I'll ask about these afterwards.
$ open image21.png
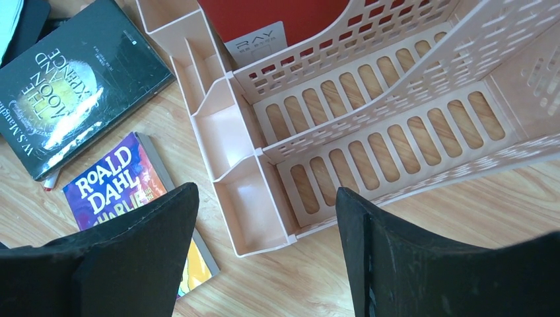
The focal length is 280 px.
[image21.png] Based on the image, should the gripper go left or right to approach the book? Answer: left
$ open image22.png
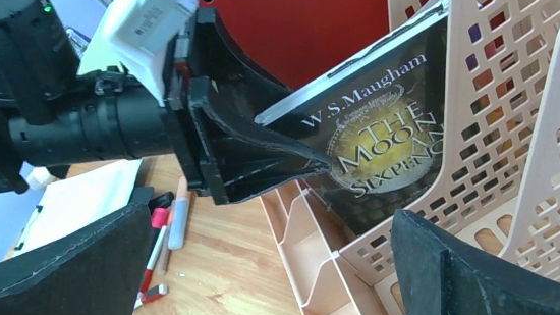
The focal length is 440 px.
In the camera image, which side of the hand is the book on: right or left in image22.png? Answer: right
